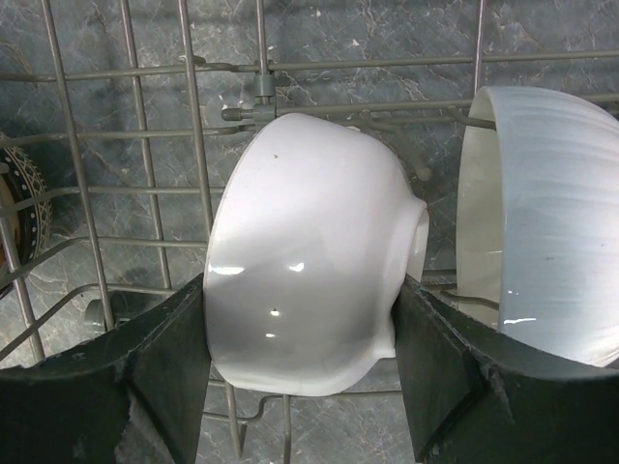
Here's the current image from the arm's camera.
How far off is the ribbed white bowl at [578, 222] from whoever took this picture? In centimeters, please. about 11.8 cm
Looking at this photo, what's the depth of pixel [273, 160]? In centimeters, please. about 12.5 cm
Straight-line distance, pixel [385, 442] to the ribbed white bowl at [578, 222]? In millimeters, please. about 259 mm
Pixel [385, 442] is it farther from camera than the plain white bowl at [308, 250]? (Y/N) Y
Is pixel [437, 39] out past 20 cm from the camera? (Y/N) Y
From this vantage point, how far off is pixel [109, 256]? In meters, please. about 0.275 m
